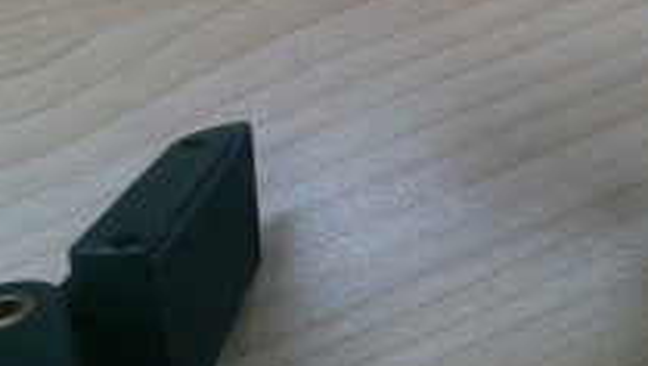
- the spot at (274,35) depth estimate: 0.129 meters
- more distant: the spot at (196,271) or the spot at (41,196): the spot at (41,196)
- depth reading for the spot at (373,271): 0.108 meters
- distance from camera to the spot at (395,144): 0.116 meters
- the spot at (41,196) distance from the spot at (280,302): 0.045 meters
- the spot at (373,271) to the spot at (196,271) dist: 0.038 meters
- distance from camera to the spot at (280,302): 0.108 meters
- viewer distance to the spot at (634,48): 0.119 meters
